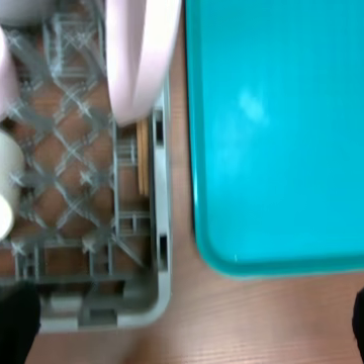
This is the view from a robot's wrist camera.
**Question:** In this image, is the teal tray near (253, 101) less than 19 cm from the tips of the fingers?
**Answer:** No.

